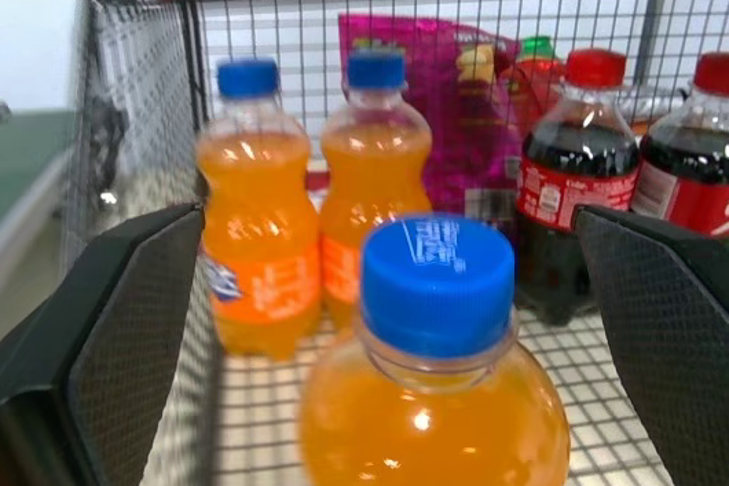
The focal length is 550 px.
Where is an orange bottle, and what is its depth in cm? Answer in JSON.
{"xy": [376, 139], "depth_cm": 27.2}
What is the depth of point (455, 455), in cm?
10.9
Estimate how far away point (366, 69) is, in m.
0.27
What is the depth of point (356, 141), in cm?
27.1
